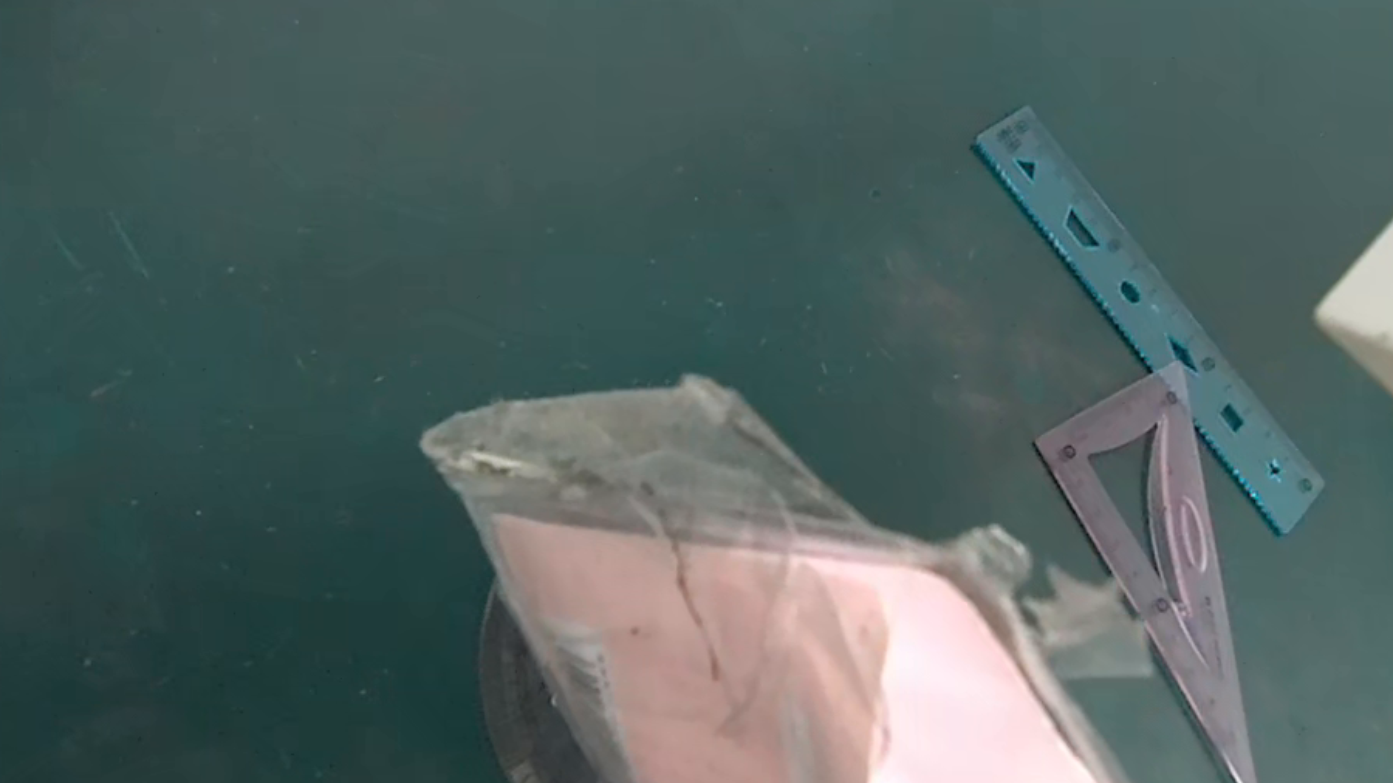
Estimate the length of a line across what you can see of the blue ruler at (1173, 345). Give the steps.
Physical size ~ 15.8 cm
Edge pixels: (999, 122), (1304, 512)
Size in pixels = sqrt((1304 - 999)**2 + (512 - 122)**2) = 495 px
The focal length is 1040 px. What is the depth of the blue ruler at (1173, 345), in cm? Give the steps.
Depth = focal length * physical size / size in pixels = 1040 * 15.8 / 495 = 33.2 cm
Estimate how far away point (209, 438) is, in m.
0.220
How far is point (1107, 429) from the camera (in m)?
0.319
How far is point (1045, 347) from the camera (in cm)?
32.2
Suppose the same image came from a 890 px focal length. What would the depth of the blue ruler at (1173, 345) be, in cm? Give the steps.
Depth = focal length * physical size / size in pixels = 890 * 15.8 / 495 = 28.4 cm
